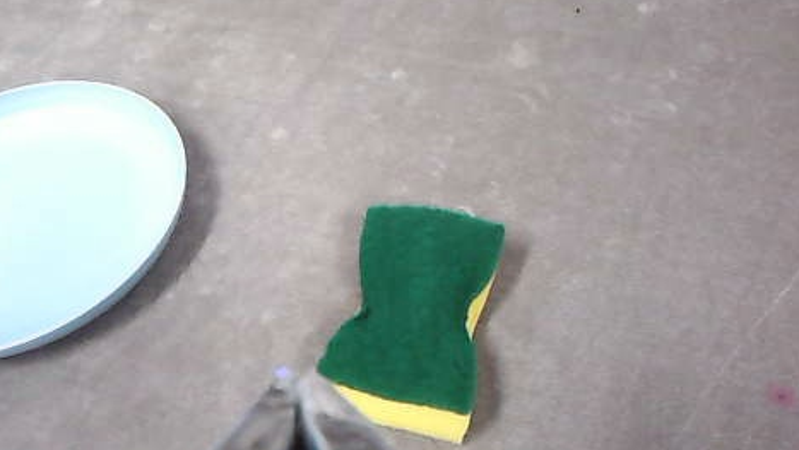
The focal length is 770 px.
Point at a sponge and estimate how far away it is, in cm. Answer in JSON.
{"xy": [401, 360], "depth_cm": 32.1}
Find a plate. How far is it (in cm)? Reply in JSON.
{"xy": [21, 214], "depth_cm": 45.0}
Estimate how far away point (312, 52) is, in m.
0.512
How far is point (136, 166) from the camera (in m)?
0.458
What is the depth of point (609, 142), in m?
0.421
